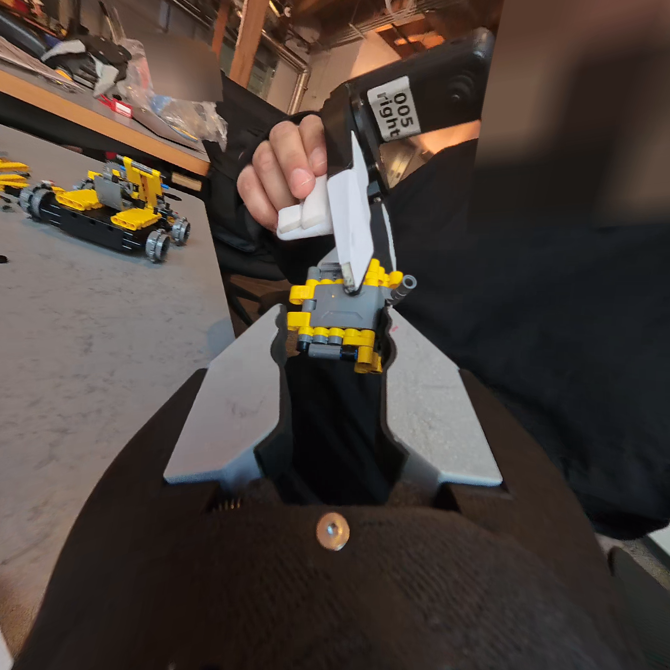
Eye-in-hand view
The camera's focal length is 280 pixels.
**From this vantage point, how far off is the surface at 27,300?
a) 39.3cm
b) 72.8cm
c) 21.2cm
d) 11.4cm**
c)

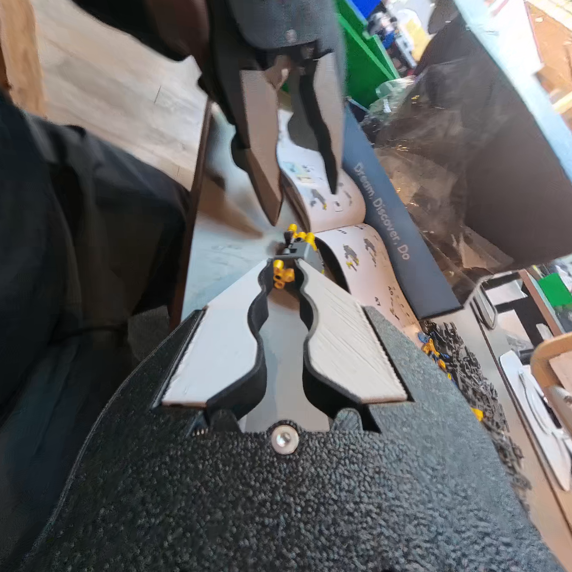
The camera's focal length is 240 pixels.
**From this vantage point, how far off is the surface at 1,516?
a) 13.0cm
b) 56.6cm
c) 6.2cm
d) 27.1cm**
a)

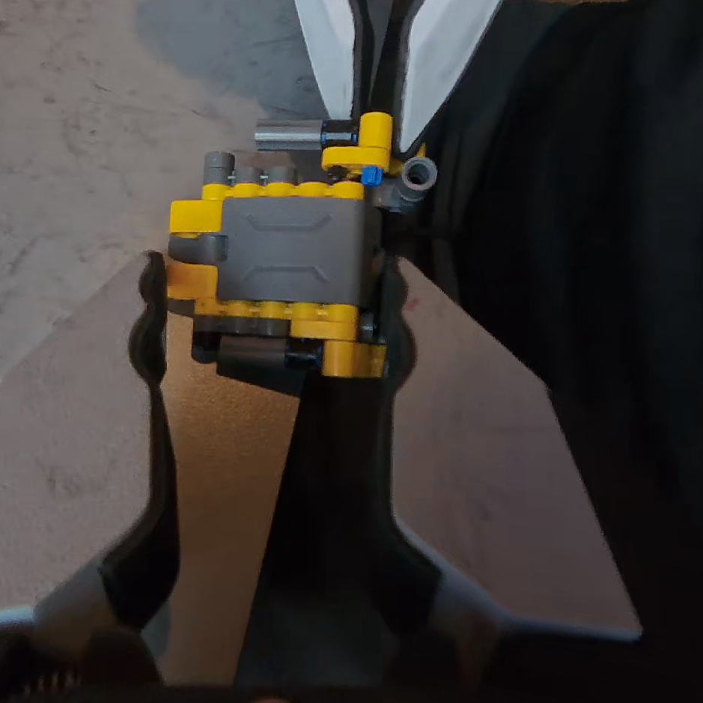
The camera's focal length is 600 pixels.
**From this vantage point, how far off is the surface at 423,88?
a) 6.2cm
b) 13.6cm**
b)

